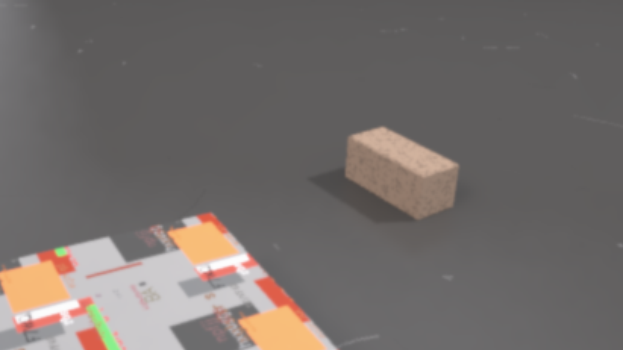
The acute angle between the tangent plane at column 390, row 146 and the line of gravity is 90°.
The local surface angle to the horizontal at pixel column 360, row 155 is 90°.
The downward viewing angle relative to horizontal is 27°.
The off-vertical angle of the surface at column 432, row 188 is 0°.
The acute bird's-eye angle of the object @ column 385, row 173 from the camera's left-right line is 53°.
